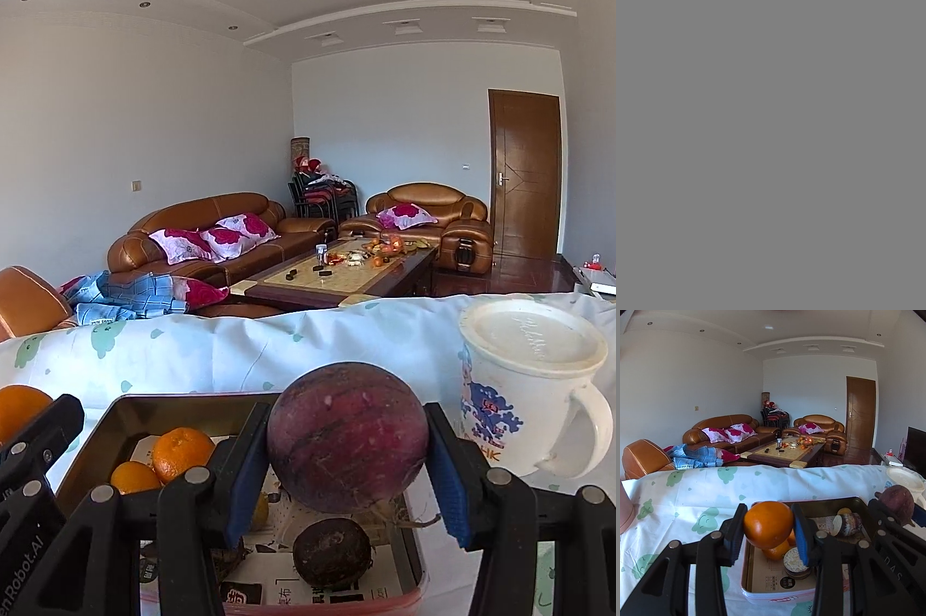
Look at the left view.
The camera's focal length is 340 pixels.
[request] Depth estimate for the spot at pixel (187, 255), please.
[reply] Its depth is about 225.2 centimetres.
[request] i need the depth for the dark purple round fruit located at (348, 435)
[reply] 8.3 centimetres.
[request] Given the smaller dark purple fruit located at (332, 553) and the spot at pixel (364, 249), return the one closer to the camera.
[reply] the smaller dark purple fruit located at (332, 553)
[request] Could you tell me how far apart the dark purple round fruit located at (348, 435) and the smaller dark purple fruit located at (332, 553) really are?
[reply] The distance is about 9.0 centimetres.
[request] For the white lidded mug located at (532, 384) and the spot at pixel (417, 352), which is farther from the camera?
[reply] I think the spot at pixel (417, 352).
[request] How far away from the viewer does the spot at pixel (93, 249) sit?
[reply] Around 226.5 centimetres.
